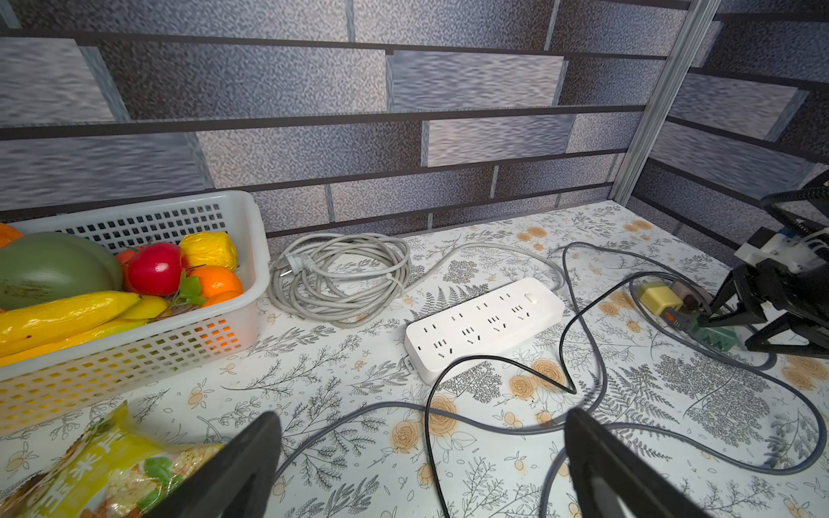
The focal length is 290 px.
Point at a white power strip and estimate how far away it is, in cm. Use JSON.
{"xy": [488, 324], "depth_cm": 38.3}
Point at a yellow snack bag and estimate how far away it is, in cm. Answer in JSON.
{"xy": [116, 472], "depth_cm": 22.6}
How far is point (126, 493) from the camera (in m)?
0.221
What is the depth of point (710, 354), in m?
0.395
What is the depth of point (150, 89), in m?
0.369
